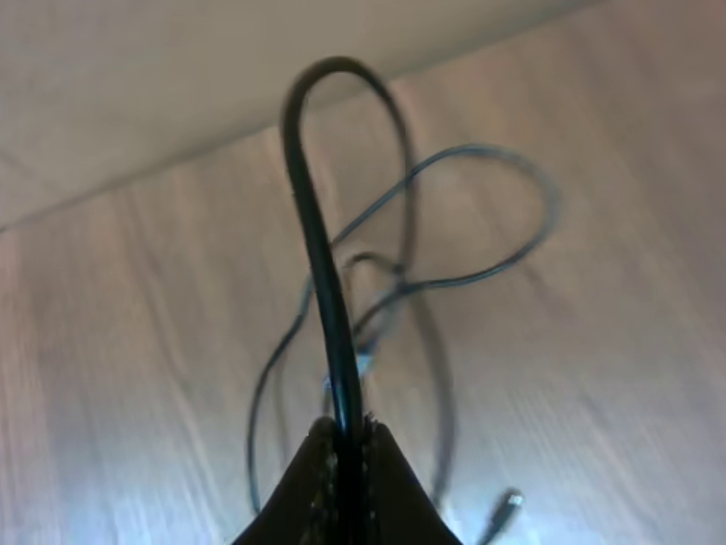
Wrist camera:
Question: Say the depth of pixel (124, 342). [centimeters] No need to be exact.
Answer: 40 centimeters

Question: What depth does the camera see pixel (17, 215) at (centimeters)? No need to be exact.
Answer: 43 centimeters

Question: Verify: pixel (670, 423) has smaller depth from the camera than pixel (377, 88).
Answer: Yes

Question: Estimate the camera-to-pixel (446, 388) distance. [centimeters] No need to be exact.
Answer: 37 centimeters

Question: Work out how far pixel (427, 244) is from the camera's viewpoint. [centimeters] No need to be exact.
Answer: 40 centimeters

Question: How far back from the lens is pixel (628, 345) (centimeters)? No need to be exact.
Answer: 36 centimeters

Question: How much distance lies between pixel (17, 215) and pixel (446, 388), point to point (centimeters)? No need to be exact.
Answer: 40 centimeters

